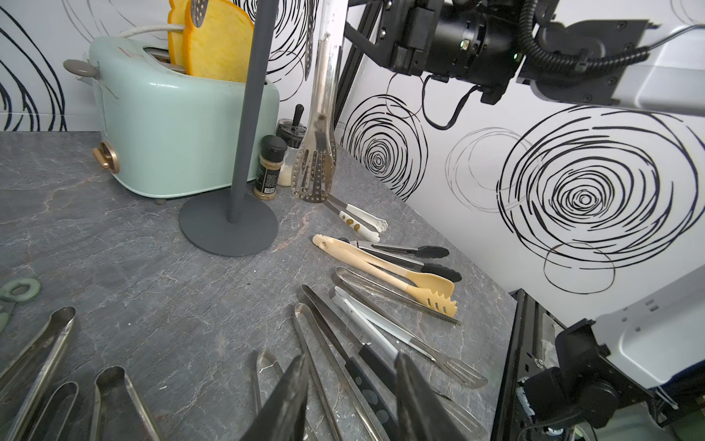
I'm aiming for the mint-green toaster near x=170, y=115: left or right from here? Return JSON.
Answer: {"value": "left"}
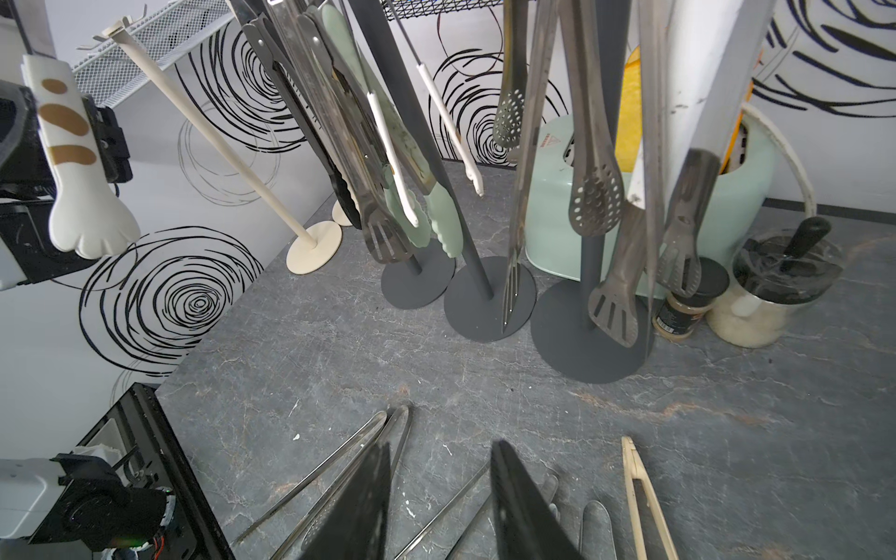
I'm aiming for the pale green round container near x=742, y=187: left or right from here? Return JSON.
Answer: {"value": "right"}
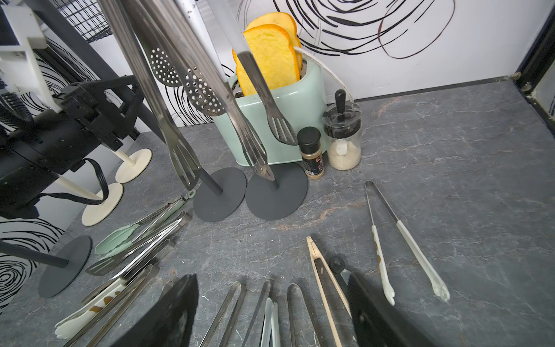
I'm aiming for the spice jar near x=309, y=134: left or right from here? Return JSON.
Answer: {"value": "right"}
